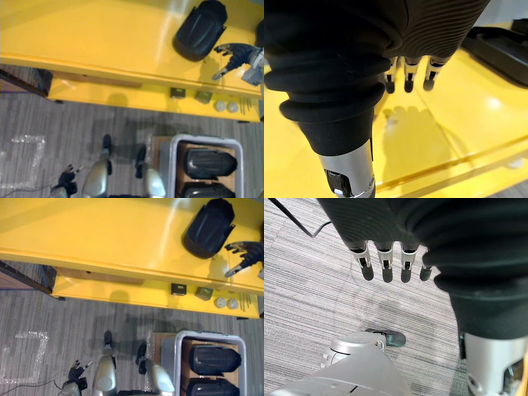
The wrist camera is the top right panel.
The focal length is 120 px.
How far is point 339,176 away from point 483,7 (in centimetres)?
11.9

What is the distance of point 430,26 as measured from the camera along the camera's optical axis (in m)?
0.07

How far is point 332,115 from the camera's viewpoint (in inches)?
2.19

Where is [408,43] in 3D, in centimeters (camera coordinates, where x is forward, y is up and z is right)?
(7.9, 3.9, 1.0)

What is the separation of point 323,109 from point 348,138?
0.93 inches

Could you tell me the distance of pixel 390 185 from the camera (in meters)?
0.18

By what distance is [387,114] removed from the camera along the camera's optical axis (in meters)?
0.26

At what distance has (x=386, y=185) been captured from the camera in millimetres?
185

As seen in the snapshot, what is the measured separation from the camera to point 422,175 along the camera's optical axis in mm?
178

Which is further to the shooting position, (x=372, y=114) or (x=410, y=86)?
(x=410, y=86)

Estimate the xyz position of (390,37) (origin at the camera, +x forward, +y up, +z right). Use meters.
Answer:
(0.061, 0.032, -0.001)

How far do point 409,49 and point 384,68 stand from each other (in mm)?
31

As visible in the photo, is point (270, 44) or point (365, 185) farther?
point (365, 185)

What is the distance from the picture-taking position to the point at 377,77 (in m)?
0.07

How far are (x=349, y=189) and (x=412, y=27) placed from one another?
0.10 metres

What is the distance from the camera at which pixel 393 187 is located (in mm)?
183

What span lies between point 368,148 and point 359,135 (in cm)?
1.6

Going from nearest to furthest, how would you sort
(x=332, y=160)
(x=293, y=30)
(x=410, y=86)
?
(x=293, y=30), (x=332, y=160), (x=410, y=86)

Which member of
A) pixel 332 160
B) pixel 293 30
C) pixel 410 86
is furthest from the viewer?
pixel 410 86

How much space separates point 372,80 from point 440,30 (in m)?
0.05

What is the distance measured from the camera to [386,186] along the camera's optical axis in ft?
0.60

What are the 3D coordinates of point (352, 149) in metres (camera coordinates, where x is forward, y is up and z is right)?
(0.076, -0.028, -0.025)
